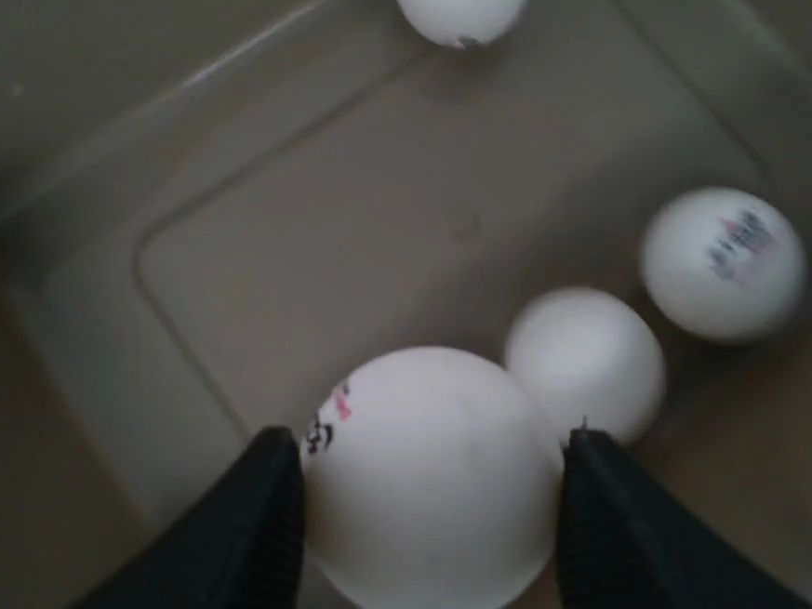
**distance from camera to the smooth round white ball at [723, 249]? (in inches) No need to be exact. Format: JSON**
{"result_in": 9}

